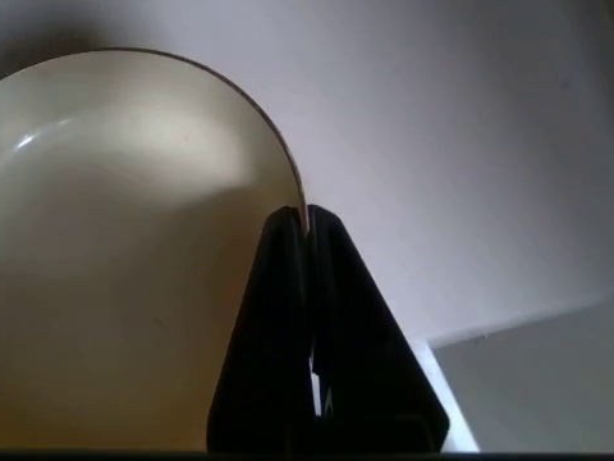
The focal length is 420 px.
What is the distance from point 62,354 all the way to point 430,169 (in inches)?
6.54

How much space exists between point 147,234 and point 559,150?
183 mm

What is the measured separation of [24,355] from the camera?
140 mm

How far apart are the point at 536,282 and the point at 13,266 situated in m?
0.217

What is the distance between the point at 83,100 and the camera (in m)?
0.143

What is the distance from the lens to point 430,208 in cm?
18.7

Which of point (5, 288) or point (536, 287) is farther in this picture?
point (536, 287)

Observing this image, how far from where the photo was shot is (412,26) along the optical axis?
187mm

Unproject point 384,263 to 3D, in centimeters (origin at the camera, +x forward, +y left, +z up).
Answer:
(18.4, -3.3, -1.4)

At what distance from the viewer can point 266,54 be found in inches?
7.03

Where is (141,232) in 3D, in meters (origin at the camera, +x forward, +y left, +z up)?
(0.153, 0.063, -0.001)

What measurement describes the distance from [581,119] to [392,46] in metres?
0.093

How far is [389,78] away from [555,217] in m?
0.097

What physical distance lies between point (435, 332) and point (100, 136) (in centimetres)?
16.1

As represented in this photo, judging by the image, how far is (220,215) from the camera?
0.501 feet

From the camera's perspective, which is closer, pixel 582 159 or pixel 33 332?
pixel 33 332

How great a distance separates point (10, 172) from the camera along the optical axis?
0.470 ft

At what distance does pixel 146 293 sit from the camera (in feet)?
0.498

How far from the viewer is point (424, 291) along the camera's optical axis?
0.185m

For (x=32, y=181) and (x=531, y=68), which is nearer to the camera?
(x=32, y=181)

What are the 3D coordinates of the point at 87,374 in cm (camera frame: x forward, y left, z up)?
(14.4, 8.0, -5.2)
